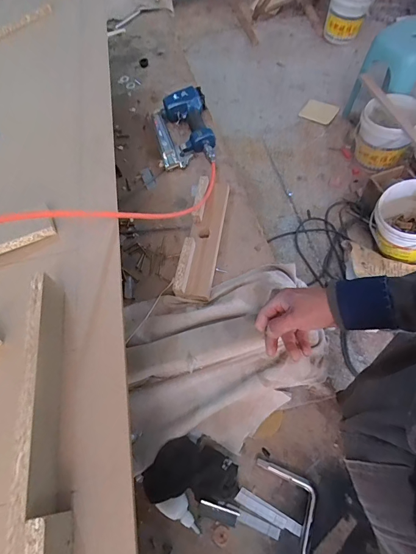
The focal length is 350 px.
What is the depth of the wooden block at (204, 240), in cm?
73.8
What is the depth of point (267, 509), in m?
0.502
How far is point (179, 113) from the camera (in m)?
0.869
